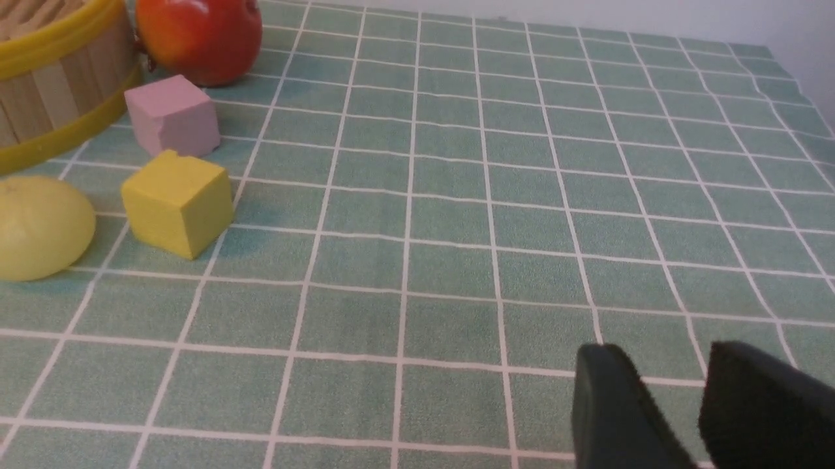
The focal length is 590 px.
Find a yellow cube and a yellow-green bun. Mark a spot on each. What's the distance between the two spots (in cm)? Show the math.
Yellow cube: at (178, 191), depth: about 28.0 cm
Yellow-green bun: at (47, 213), depth: about 26.4 cm
Gap in the image plane: about 5.2 cm
Depth gap = 28.0 - 26.4 = 1.6 cm
Distance = sqrt(gap in the image plane^2 + depth gap^2) = sqrt(5.2^2 + 1.6^2) = 5.4 cm
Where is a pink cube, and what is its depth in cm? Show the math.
Position in the image: (172, 113)
Edge pixels: (133, 130), (214, 109)
Apparent span = sqrt((214 - 133)^2 + (130 - 109)^2) = 84 px
Actual span: about 4.9 cm
Distance from the camera = focal length * actual span / apparent span = 590 * 4.9 / 84 = 34.4 cm
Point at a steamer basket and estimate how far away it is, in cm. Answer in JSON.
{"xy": [70, 69], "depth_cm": 32.9}
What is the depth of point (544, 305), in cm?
29.7
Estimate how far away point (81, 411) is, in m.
0.234
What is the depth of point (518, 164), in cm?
38.3
